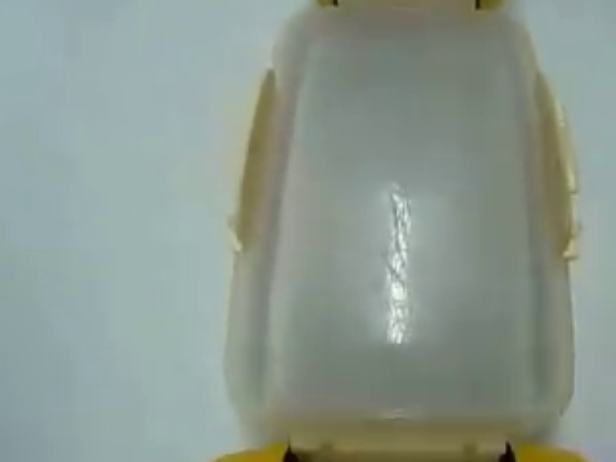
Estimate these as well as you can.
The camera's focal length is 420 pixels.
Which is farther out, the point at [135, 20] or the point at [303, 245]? point at [135, 20]
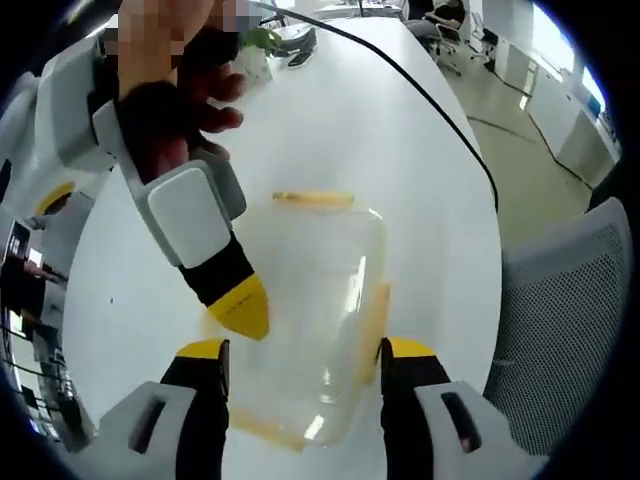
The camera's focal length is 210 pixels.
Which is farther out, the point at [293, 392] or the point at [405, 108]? point at [405, 108]
